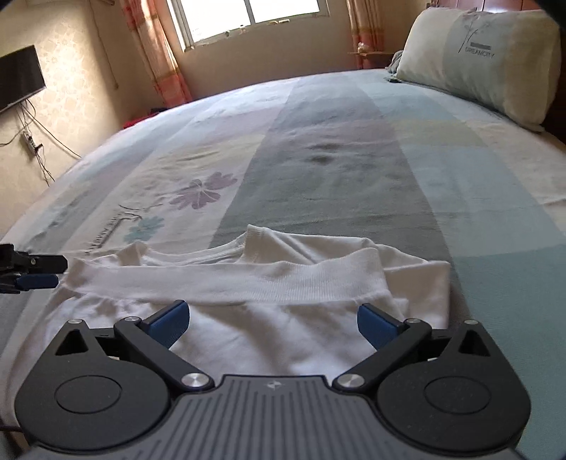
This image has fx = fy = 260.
Find the distance between the spot at pixel (290, 274) and the camera. (Unit: mm) A rough figure will do. around 205 mm
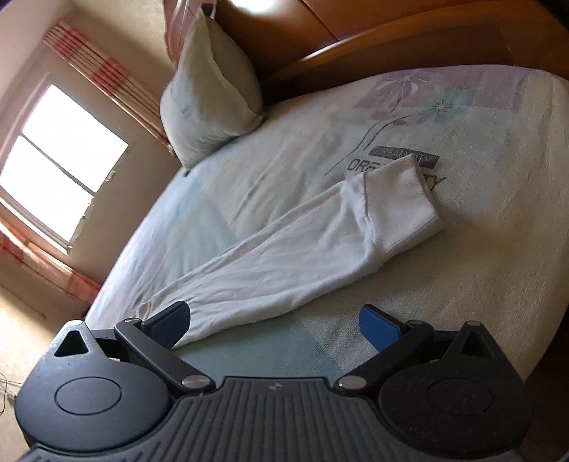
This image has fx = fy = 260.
Find the distance between the spot at pixel (322, 241) and the camera. (Unit: mm) A rough figure will do. around 199 mm
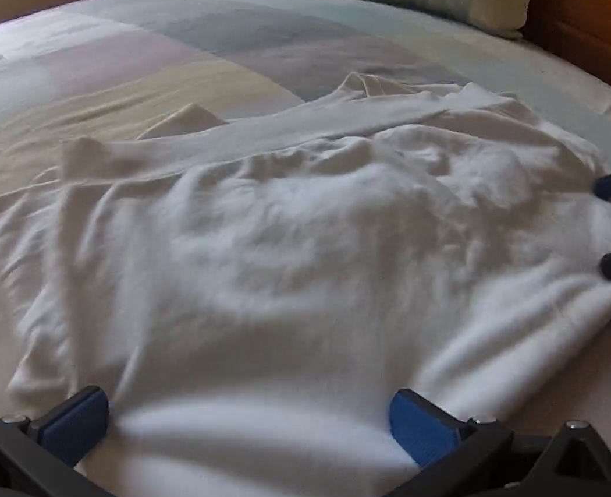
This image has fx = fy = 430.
Find the distance between the spot at pixel (83, 188) and the camera. (Unit: mm) A rough figure will do. around 231 mm
